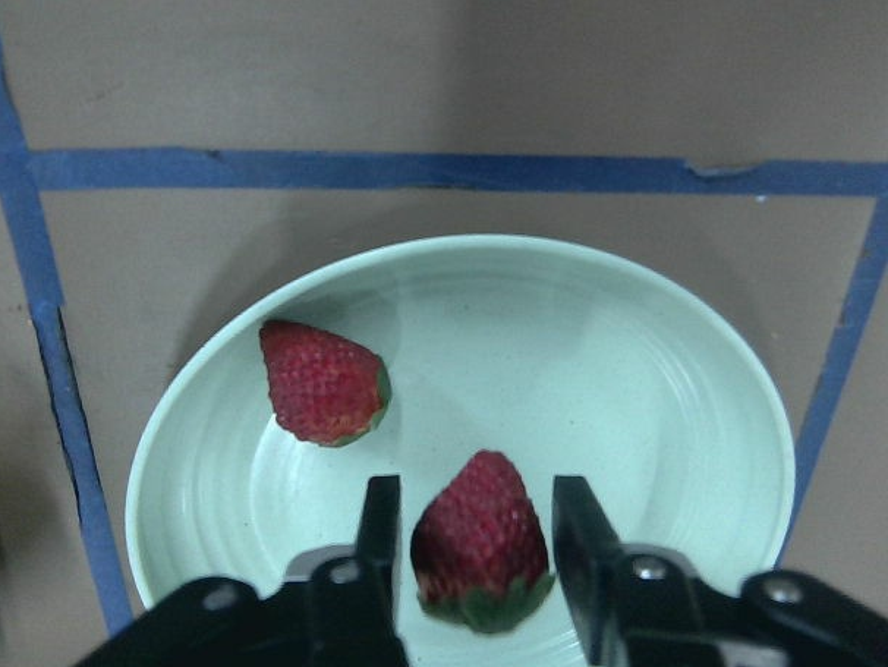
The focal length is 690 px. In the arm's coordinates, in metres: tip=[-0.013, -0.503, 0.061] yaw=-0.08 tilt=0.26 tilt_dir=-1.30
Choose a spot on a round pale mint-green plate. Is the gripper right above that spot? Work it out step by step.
Round pale mint-green plate: at (554, 354)
Where the gripper would land: (480, 514)
Gap right in the picture ≈ 0.029 m
Gap up in the picture ≈ 0.016 m
Picture right, in the arm's axes = (cos(yaw), sin(yaw)) = (cos(-0.08), sin(-0.08)) = (0.997, -0.080)
Picture up, in the arm's axes = (-sin(yaw), cos(yaw)) = (0.080, 0.997)
Move = gap right · picture right + gap up · picture up = 0.029 · (0.997, -0.080) + 0.016 · (0.080, 0.997) = (0.030, 0.014) m
Goal = tip + move = (-0.013, -0.503) + (0.030, 0.014) = (0.017, -0.489) m
Length of the move = √(0.030² + 0.014²) = 0.033 m
Lined up (within 0.02 m)? 0.033 ≥ 0.02, so no
